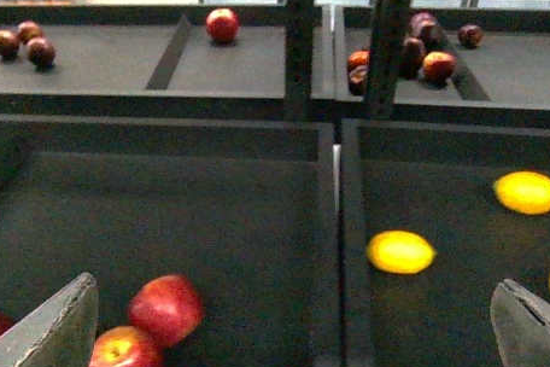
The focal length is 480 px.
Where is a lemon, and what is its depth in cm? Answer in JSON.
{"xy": [399, 251], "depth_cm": 63.3}
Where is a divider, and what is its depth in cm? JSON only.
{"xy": [338, 291], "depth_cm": 54.9}
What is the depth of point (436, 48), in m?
1.359
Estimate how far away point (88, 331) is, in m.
0.094
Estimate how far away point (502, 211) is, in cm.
76.8
